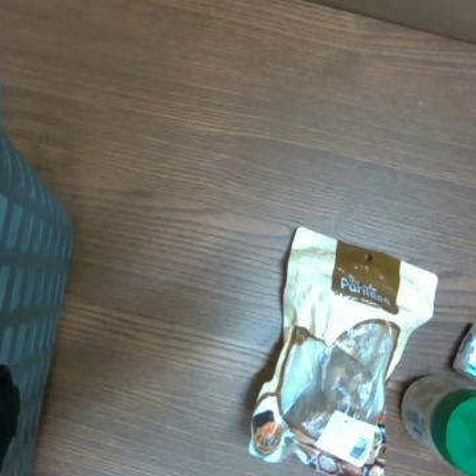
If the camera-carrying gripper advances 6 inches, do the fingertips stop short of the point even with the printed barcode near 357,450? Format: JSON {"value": true}
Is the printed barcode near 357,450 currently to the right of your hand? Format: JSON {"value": true}
